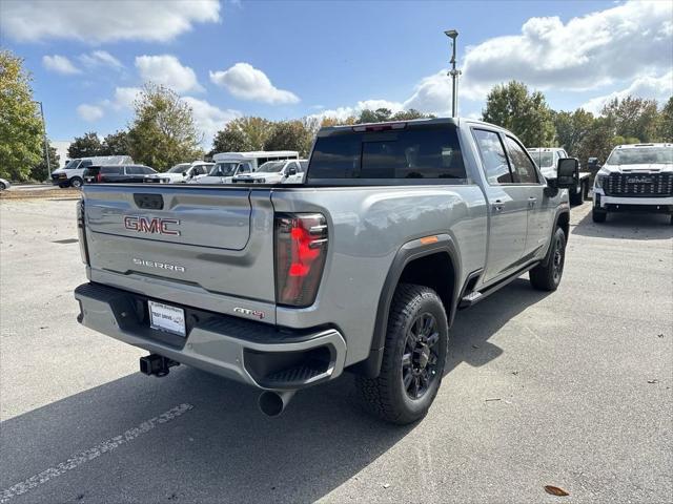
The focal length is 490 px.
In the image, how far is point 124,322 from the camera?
9.69 feet

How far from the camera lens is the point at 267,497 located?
2.49 meters

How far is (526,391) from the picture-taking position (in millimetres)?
3582

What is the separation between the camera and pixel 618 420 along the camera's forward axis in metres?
3.16

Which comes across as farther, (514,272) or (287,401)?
(514,272)

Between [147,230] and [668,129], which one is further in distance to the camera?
[668,129]

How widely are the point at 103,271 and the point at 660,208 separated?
12346mm

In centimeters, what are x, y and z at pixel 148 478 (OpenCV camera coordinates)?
(-102, 123, 264)

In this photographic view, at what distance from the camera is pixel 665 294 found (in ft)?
19.8

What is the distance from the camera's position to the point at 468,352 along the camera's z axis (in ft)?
14.2

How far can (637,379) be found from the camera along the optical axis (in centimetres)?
374

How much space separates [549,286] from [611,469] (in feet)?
12.2

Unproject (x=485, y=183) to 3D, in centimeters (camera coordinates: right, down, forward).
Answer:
(121, -56, 396)

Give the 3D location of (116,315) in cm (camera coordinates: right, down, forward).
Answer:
(-133, 38, 293)

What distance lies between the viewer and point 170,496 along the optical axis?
8.21 feet

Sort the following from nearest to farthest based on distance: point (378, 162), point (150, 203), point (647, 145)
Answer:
1. point (150, 203)
2. point (378, 162)
3. point (647, 145)

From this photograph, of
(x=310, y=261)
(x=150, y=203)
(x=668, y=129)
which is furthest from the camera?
(x=668, y=129)

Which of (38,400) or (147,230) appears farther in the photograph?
(38,400)

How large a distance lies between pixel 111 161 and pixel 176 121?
6322mm

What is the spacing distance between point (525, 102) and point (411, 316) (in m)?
38.0

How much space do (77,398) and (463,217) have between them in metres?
3.10

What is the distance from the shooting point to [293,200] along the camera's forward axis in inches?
86.8

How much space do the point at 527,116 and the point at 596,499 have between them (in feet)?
125
